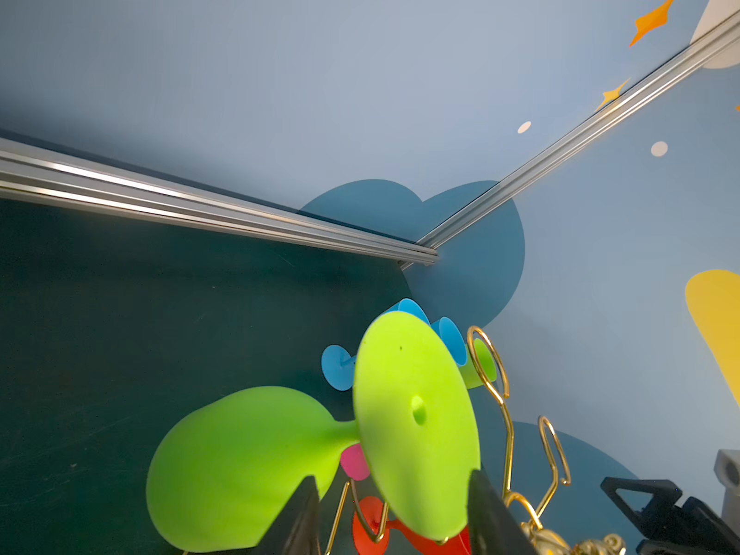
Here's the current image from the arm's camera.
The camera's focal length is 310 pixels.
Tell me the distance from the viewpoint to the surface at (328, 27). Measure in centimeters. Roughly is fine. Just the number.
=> 30
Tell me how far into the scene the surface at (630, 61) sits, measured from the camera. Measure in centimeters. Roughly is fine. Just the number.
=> 51
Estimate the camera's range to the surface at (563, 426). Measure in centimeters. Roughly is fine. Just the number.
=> 66
